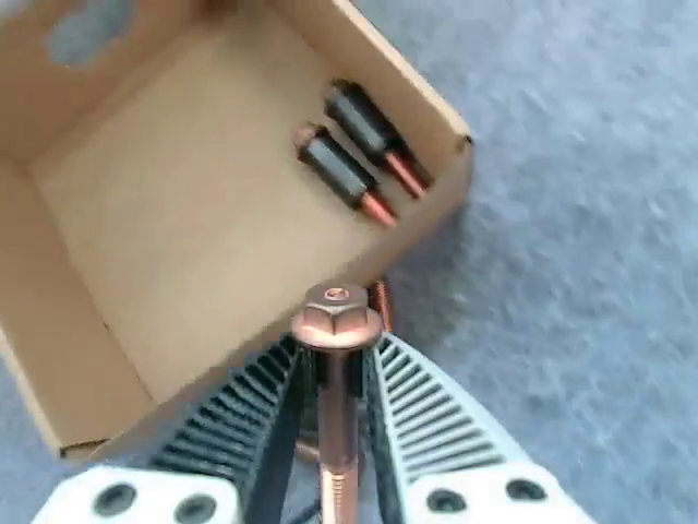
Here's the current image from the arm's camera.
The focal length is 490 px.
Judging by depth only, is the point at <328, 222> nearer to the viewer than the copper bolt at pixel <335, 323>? no
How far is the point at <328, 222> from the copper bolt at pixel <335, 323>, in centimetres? 11.9 centimetres
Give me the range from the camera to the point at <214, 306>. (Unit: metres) 0.224 metres
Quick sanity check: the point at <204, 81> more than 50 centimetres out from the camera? no
